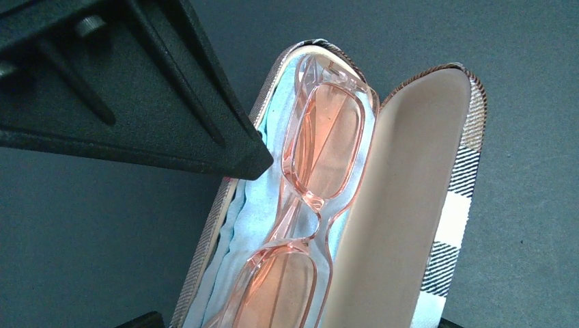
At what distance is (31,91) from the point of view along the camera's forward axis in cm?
6.4

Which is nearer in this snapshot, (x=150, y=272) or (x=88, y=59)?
(x=88, y=59)

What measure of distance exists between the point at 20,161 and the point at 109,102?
19.0 cm

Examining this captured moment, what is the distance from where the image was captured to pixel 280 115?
121 mm

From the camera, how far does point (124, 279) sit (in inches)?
6.85

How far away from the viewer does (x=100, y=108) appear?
7.2 centimetres

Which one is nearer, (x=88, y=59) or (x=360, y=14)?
(x=88, y=59)

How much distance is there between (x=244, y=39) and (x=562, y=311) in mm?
216

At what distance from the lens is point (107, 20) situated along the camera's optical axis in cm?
6.9

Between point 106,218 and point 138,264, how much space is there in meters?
0.036

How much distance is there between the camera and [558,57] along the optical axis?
0.152 meters

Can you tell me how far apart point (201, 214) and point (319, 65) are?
106 mm

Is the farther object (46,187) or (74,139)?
(46,187)

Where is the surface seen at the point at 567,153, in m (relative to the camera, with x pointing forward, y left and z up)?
(0.142, -0.136, 0.005)

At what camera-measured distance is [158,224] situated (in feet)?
0.579

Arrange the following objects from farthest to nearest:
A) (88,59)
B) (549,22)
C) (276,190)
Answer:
(549,22)
(276,190)
(88,59)

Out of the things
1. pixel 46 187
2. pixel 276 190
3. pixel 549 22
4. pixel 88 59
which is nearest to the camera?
pixel 88 59

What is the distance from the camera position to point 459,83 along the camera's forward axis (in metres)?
0.115

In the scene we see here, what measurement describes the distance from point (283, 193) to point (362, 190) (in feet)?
0.135

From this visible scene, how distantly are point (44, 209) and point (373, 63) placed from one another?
225 millimetres

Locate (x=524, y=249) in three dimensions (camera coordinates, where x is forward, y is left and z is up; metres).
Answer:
(0.138, -0.112, -0.041)

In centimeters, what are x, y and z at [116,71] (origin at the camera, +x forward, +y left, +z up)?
(7.3, 4.2, 2.2)

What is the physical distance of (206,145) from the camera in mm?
95
